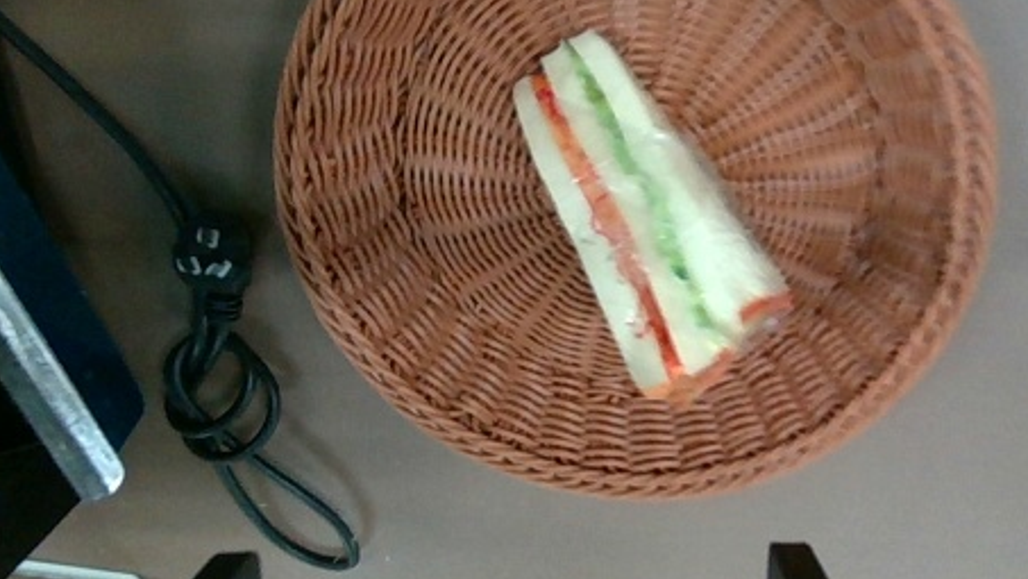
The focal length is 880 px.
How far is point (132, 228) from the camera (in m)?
0.438
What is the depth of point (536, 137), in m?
0.358
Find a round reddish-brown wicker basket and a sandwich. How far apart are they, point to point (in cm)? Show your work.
Round reddish-brown wicker basket: pixel (395, 146), depth ≈ 40.2 cm
Sandwich: pixel (645, 210), depth ≈ 32.3 cm
Gap across the image ≈ 11.8 cm
Depth gap = 40.2 - 32.3 = 7.9 cm
Straight-line distance = √(gap across the image² + depth gap²) = √(11.8² + 7.9²) = 14.2 cm
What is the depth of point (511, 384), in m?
0.433
